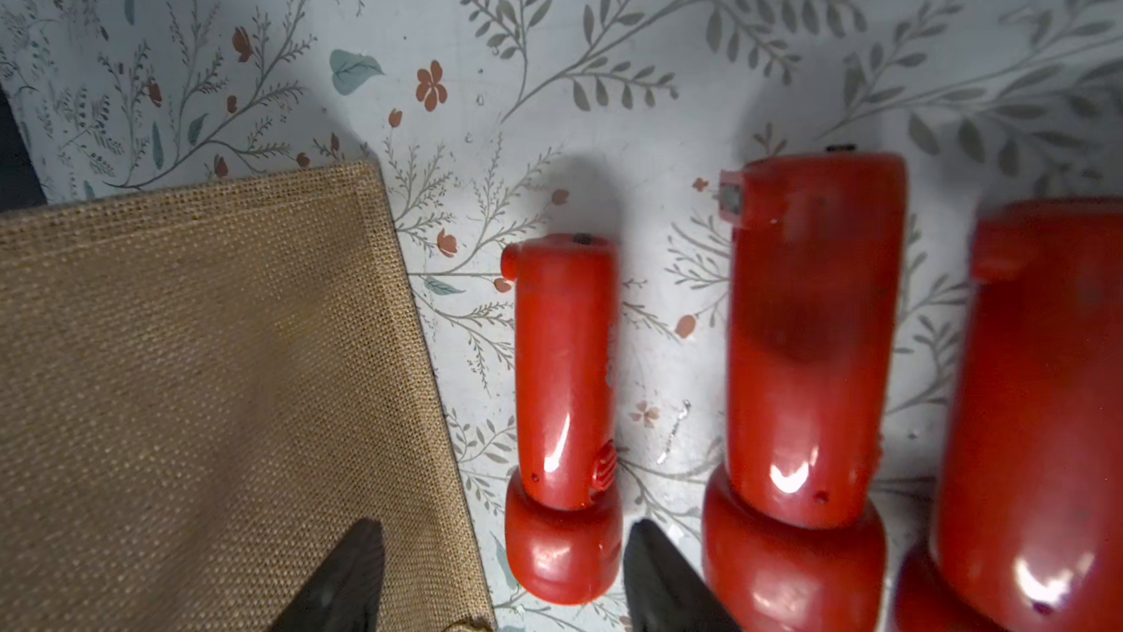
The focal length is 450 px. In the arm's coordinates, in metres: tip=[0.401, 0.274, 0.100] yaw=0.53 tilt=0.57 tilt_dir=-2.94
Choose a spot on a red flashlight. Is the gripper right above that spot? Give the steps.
Red flashlight: at (563, 382)
Where the gripper would land: (617, 402)
Offset right in the image ≈ -0.015 m
Offset up in the image ≈ 0.009 m
Image right, in the arm's axes = (cos(yaw), sin(yaw)) = (cos(0.53), sin(0.53)) = (0.863, 0.506)
Image up, in the arm's axes = (-sin(yaw), cos(yaw)) = (-0.506, 0.863)
Move = offset right · image right + offset up · image up = -0.015 · (0.863, 0.506) + 0.009 · (-0.506, 0.863) = (-0.017, 0.000) m
Goal = tip + move = (0.401, 0.274) + (-0.017, 0.000) = (0.384, 0.274) m
Distance to move = √((-0.017)² + 0.000²) = 0.017 m
Lined up (within 0.02 m)? 0.017 < 0.02, so yes
